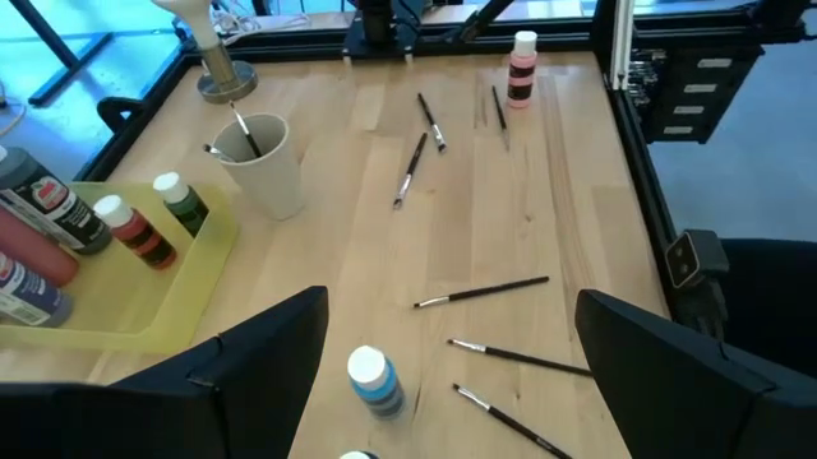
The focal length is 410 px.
After rotating the image 360 degrees, does the white cap at (111, 209) appear to the left of the blue-capped bottle at (373, 375)? Yes
A gripper sweeps horizontally across the image from the right edge to the left edge. Which does it pass first, the white cap at (111, 209) or the blue-capped bottle at (373, 375)? The blue-capped bottle
